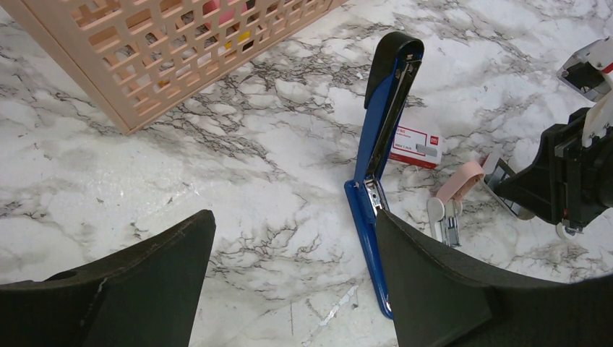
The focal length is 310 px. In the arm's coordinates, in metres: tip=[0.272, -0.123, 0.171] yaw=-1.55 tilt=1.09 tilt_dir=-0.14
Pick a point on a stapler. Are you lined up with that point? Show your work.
Stapler: at (381, 138)
Going straight down, the gripper lands at: (250, 228)
Error right in the picture ~ 0.098 m
Error up in the picture ~ 0.074 m
Picture right, in the arm's axes = (cos(yaw), sin(yaw)) = (cos(-1.55), sin(-1.55)) = (0.021, -1.000)
Picture up, in the arm's axes = (-sin(yaw), cos(yaw)) = (1.000, 0.021)
Move = error right * picture right + error up * picture up = 0.098 * (0.021, -1.000) + 0.074 * (1.000, 0.021) = (0.076, -0.096) m
Goal = tip + move = (0.272, -0.123) + (0.076, -0.096) = (0.348, -0.219) m
Distance to move = sqrt(0.076**2 + (-0.096)**2) = 0.122 m
Lined up (within 0.02 m)? 0.122 >= 0.02, so no
